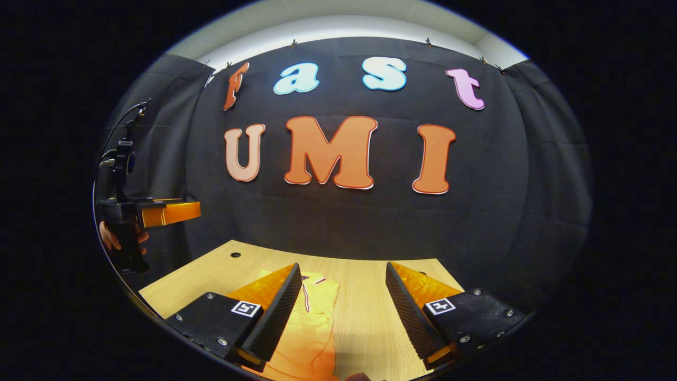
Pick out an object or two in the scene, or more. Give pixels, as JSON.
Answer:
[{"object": "shirt", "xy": [312, 328]}]

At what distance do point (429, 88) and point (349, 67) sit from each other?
1.205 ft

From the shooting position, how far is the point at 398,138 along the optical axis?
0.595m

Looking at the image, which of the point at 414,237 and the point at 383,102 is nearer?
the point at 383,102

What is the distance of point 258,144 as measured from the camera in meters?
0.676

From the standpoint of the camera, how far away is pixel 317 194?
69.5 centimetres

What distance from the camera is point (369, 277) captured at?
0.579 meters

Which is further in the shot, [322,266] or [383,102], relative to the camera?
[322,266]

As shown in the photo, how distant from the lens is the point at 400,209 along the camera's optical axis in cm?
65.9

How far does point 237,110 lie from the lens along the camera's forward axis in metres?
0.650

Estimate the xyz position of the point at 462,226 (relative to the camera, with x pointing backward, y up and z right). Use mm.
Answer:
(-630, -169, 575)

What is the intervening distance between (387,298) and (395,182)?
478mm

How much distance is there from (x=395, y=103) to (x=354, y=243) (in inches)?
27.46

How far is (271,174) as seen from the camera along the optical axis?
703mm

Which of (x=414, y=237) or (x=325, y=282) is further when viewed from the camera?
(x=414, y=237)

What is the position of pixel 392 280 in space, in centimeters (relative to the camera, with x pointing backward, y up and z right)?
(-12.0, -8.1, 4.4)

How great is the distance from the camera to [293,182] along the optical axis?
0.694 metres

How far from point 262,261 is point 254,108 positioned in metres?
0.813
